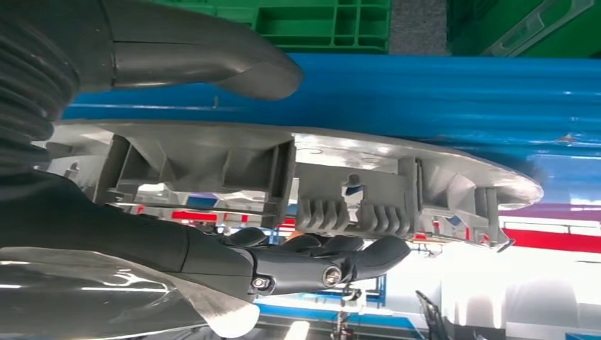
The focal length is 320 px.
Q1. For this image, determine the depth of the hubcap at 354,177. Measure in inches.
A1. That's 8.0 inches.

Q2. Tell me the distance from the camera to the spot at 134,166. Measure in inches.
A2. 7.7 inches or so.

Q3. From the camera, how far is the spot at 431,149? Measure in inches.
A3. About 7.8 inches.

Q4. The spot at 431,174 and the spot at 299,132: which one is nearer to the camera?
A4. Should be the spot at 299,132.

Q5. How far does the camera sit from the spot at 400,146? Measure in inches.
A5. Somewhere near 7.7 inches.

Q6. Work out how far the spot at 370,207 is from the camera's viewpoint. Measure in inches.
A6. It's about 7.6 inches away.

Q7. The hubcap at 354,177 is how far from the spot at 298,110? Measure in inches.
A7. I'd say 2.2 inches.

